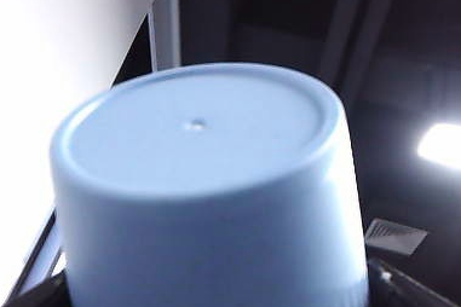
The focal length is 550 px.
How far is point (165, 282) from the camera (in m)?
0.092
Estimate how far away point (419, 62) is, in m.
2.547
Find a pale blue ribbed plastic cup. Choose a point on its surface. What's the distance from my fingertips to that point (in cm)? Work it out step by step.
Where the fingertips would meet: at (222, 279), depth ≈ 13.3 cm
Pale blue ribbed plastic cup: at (208, 242), depth ≈ 9.0 cm
Ahead = object depth - fingertip depth = 9.0 - 13.3 = -4.3 cm
Right of the fingertips ≈ -0.2 cm
Down from the fingertips ≈ -1.5 cm
Straight-line distance = √(ahead² + right² + down²) = √((-4.3)² + (-0.2)² + (-1.5)²) = 4.6 cm
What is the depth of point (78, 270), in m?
0.102
